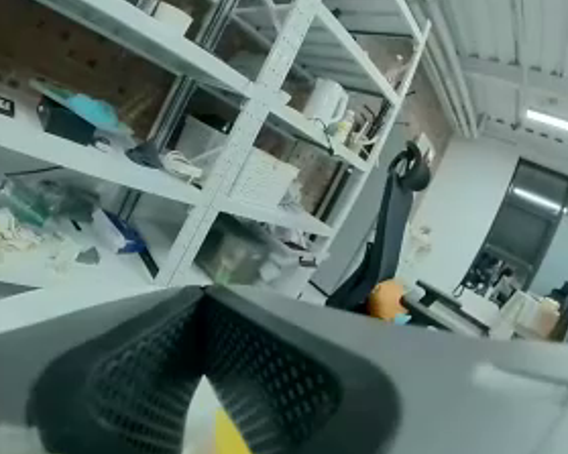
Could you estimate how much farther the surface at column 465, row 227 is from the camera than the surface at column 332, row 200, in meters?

1.995 meters

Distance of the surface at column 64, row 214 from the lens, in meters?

1.028 meters

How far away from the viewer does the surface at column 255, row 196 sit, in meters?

1.244 meters

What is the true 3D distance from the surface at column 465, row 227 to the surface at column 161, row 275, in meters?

4.729 meters

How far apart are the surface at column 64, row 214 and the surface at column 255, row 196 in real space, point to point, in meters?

0.780 meters

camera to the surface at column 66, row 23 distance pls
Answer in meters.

0.817 meters

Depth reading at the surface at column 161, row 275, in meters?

1.098 meters

